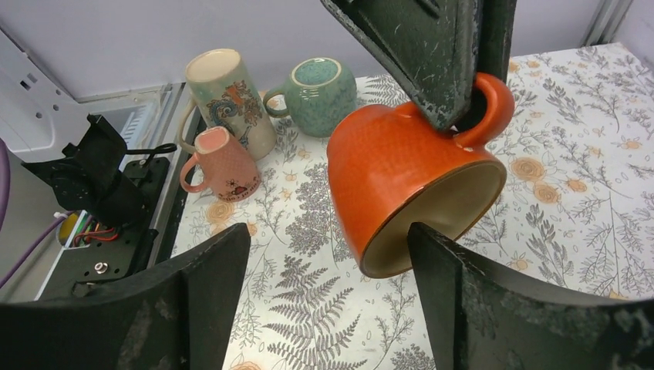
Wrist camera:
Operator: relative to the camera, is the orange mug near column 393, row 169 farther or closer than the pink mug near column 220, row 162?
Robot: closer
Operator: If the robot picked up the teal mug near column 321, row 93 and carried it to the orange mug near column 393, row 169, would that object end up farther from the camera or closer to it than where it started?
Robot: closer
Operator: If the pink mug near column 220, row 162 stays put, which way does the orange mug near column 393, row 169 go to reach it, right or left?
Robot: left
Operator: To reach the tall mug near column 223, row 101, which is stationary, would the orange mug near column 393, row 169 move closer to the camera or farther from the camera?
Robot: farther
